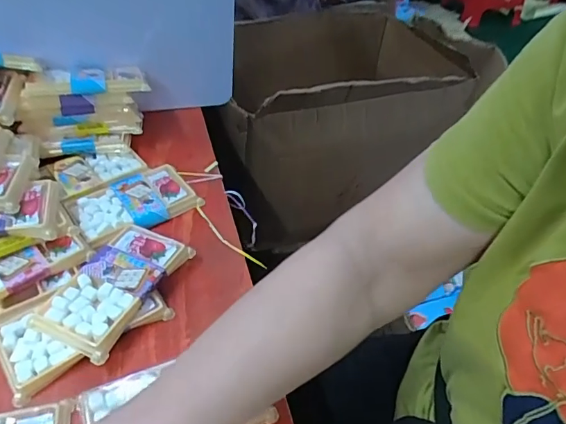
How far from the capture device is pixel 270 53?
104.7 cm

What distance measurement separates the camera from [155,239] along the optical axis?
1.503 ft

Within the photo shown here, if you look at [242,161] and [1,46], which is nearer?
[1,46]

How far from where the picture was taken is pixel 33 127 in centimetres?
54.3

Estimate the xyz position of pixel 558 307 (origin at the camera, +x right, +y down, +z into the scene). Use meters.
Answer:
(0.138, 0.048, 0.229)

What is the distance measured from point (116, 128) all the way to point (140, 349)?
0.977ft

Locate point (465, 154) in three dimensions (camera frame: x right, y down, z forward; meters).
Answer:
(0.104, -0.033, 0.261)

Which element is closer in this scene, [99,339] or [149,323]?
[99,339]

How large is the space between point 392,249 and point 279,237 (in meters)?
0.650

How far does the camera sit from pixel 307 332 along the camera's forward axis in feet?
0.968

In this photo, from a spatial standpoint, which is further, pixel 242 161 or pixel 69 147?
pixel 242 161

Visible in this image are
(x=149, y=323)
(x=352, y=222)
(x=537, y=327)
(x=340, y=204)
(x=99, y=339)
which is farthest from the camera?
(x=340, y=204)

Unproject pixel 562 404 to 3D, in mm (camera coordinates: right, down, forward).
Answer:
(141, 97, 230)

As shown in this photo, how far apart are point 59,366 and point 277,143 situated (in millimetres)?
520

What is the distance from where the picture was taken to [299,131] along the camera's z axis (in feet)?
2.602

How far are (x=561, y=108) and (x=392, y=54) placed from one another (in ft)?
3.313

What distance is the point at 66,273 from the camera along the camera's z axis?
1.417 feet

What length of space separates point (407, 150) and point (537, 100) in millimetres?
685

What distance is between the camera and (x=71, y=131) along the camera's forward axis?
562mm

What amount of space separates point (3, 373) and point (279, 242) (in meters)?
0.634

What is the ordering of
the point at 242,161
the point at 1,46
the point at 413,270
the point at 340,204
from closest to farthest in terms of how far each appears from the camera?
the point at 413,270, the point at 1,46, the point at 242,161, the point at 340,204

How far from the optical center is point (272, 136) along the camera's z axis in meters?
0.785

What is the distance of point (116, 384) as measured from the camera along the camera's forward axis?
35.9 centimetres
